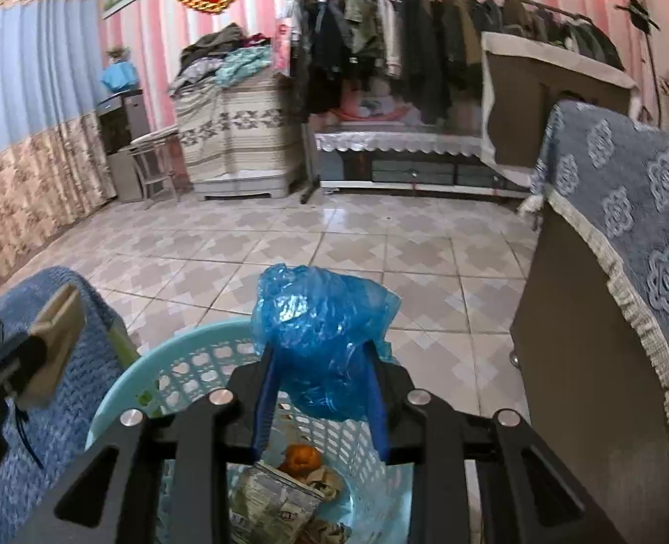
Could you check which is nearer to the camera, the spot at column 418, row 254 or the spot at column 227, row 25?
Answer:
the spot at column 418, row 254
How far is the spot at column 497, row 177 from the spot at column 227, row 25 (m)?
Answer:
2.24 m
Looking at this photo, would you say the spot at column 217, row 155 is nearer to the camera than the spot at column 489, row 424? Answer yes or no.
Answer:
no
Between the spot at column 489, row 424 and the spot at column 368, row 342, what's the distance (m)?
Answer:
0.05 m
